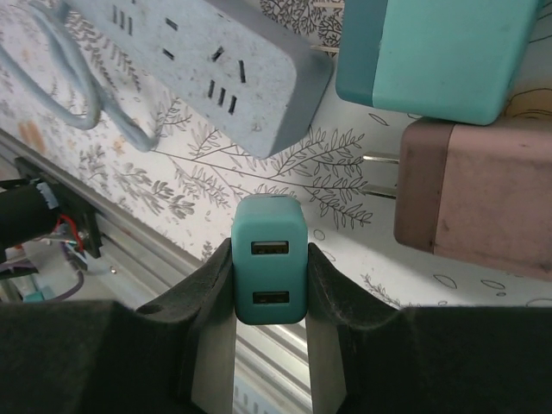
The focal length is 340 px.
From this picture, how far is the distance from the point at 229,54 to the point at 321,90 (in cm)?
3.7

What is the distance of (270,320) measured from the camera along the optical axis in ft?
0.385

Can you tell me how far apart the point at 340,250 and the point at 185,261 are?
15.1 centimetres

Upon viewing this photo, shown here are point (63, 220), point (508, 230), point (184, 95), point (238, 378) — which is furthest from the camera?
point (63, 220)

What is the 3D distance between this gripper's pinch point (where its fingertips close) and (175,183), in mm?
115

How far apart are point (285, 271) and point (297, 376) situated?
0.049 metres

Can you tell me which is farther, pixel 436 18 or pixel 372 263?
pixel 372 263

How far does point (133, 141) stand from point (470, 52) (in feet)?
0.667

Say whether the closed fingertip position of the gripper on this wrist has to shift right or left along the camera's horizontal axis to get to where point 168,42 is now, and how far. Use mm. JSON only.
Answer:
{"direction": "left", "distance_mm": 45}

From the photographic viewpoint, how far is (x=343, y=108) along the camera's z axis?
5.31 inches

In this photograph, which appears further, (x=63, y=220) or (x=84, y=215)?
(x=63, y=220)

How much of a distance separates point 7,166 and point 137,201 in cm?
39.5

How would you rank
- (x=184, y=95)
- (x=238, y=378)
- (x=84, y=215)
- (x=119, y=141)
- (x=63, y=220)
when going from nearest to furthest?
1. (x=238, y=378)
2. (x=184, y=95)
3. (x=119, y=141)
4. (x=84, y=215)
5. (x=63, y=220)

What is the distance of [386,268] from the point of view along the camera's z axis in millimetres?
150

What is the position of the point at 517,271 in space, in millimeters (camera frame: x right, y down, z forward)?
(65, 18, 92)

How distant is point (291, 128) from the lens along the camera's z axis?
13.2 centimetres

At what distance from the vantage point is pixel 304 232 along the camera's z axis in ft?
0.378

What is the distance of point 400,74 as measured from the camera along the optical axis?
0.300ft

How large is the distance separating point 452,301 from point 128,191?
25.4 cm

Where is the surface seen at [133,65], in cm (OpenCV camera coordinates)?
(-9.2, -8.9, 21.4)

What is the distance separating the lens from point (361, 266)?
15.9 centimetres

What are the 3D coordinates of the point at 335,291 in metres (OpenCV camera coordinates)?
(0.015, 0.023, 0.089)

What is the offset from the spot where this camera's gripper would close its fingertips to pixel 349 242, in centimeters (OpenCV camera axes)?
(3.5, -0.2, 0.9)

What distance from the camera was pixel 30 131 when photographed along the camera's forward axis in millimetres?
393

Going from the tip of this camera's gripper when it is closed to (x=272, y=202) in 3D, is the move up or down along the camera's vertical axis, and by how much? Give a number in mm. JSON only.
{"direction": "up", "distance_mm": 20}

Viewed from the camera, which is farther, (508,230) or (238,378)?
(508,230)

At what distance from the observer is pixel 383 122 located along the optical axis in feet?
0.416
